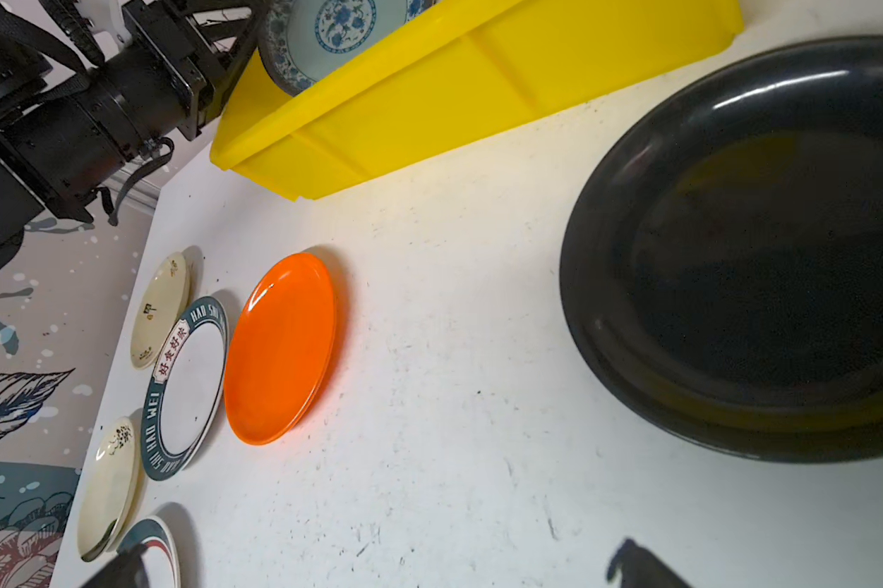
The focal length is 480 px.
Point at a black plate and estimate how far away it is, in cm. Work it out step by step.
Position in the image: (824, 251)
Opposite edges: (812, 40), (812, 462)
Apparent size = 462 - 40 = 422 px
Physical size ≈ 14.5 cm
Distance = focal length × physical size / apparent size = 480 × 14.5 / 422 = 16.5 cm
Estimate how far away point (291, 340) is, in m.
0.40
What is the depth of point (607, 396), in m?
0.21
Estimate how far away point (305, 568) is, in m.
0.31
